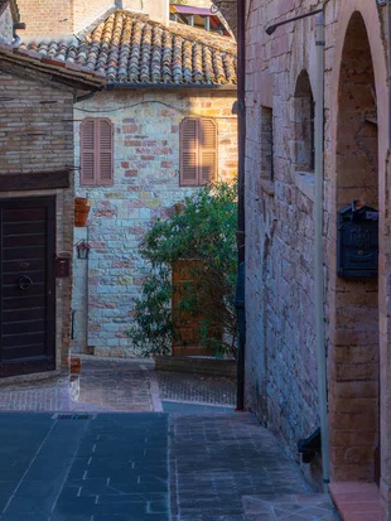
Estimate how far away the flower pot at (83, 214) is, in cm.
1382.8
